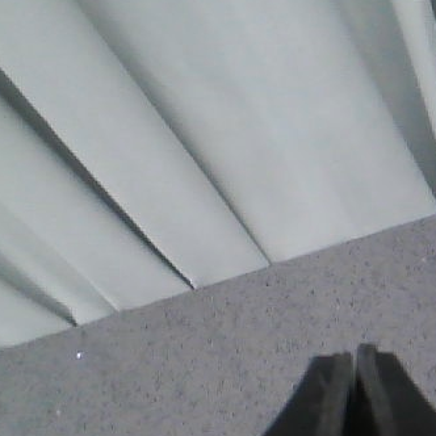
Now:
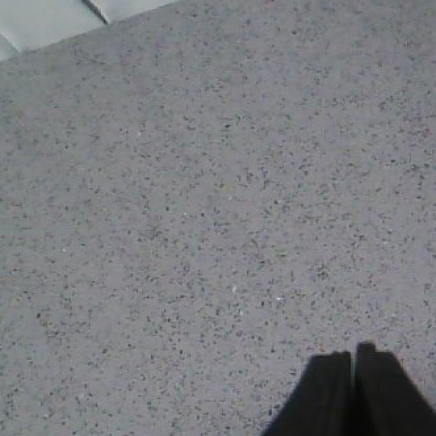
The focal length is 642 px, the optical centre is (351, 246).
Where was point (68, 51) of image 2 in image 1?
[160, 312]
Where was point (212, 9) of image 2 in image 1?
[282, 280]
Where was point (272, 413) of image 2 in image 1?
out of view
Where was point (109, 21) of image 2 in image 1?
[196, 287]
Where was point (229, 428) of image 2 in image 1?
out of view
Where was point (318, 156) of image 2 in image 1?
hidden
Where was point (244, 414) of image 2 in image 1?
out of view
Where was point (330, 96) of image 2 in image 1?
hidden
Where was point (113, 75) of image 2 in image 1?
[197, 335]
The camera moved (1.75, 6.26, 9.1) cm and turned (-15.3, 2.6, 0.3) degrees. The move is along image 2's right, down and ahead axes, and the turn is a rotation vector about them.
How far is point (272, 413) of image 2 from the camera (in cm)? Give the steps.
Same point in image 1: out of view, so can't triangulate
Estimated depth ~ 38.9 cm
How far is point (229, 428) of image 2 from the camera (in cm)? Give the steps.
Same point in image 1: out of view, so can't triangulate
Estimated depth ~ 39.1 cm
